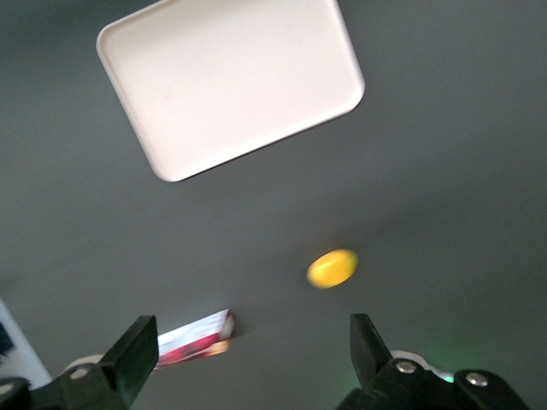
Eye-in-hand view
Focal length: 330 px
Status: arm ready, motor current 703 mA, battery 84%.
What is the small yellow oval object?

It looks like a lemon, possibly a toy one.

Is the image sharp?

No, it's somewhat blurry.

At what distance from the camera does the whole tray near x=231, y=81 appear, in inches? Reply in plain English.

It's roughly 21.7 inches from the lens.

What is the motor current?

The motor current is 703 mA.

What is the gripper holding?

Nothing visible; it appears empty.

